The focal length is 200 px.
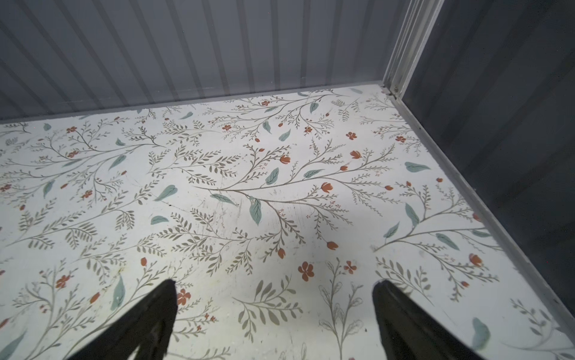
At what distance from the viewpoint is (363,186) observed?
270 millimetres

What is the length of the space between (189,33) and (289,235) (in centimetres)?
36.7

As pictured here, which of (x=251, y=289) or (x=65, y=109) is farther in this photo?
(x=65, y=109)

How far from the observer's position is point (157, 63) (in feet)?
1.272

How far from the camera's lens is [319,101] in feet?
1.272

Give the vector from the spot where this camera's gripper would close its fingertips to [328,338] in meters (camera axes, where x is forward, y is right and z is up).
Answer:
(0.083, 0.044, -0.082)

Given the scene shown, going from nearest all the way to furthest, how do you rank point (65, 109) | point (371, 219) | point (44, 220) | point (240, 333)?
point (240, 333) → point (371, 219) → point (44, 220) → point (65, 109)

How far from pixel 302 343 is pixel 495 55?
0.388 metres

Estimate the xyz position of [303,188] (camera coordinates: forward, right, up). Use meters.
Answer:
(0.273, 0.034, -0.015)

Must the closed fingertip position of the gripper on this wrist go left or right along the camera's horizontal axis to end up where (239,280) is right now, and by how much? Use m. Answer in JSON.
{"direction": "left", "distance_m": 0.041}

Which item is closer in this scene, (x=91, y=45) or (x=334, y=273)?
(x=334, y=273)

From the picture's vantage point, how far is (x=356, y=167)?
0.950 ft

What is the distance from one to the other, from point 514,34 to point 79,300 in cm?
55.2

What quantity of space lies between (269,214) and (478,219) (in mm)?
247

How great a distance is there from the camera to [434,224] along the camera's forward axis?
234 millimetres

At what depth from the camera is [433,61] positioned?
35.2 cm

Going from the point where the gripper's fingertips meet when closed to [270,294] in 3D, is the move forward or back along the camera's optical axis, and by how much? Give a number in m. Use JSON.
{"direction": "forward", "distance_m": 0.105}

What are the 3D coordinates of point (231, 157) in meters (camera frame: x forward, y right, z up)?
(0.313, -0.073, 0.029)

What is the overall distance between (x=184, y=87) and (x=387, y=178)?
0.415 metres

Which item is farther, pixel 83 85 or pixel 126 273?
pixel 83 85

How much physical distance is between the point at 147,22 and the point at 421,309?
1.574 ft

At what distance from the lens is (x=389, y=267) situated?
8.24 inches

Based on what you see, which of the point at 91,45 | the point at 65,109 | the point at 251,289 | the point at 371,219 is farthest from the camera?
the point at 65,109

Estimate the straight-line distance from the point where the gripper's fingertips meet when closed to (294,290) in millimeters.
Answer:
121

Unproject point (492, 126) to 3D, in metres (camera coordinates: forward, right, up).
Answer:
(0.267, 0.284, 0.062)

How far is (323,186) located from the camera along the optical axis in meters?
0.273

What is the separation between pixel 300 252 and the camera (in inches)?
8.79
